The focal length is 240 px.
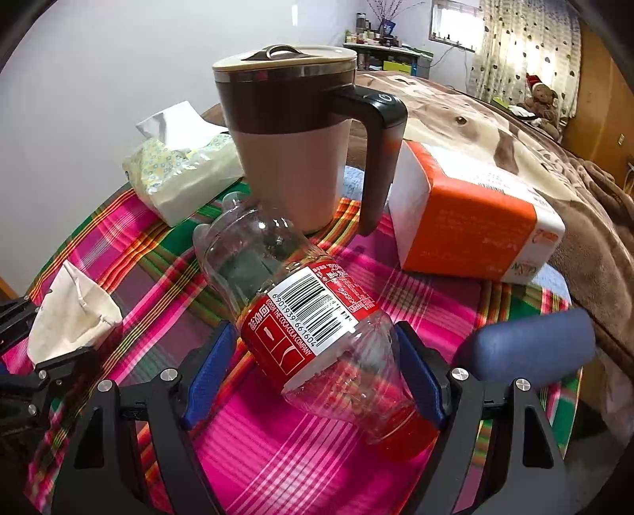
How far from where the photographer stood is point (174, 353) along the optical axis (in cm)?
14.2

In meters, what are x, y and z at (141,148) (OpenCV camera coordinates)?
(-0.186, -0.125, 0.198)

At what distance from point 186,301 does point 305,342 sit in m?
0.126

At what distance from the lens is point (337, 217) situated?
0.216 meters

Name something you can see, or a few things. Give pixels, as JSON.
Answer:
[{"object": "blue roll", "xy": [527, 345]}, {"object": "empty clear Coca-Cola bottle", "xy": [313, 317]}]

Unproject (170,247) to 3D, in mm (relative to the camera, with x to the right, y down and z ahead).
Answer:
(-131, -15, 201)

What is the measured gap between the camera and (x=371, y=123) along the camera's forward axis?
0.116 metres

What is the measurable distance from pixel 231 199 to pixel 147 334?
4.77 inches

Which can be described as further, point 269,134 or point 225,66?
point 269,134

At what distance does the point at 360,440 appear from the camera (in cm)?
10.9

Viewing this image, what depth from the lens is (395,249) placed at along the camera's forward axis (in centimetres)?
19.1

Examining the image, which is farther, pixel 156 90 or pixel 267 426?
pixel 156 90

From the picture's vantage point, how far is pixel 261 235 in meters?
0.111

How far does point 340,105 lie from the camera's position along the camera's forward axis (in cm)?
11.8

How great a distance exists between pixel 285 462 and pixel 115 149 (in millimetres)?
1136

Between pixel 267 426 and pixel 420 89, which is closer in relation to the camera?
pixel 267 426

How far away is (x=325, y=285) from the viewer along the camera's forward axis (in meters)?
0.094

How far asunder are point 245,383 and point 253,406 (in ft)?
0.051
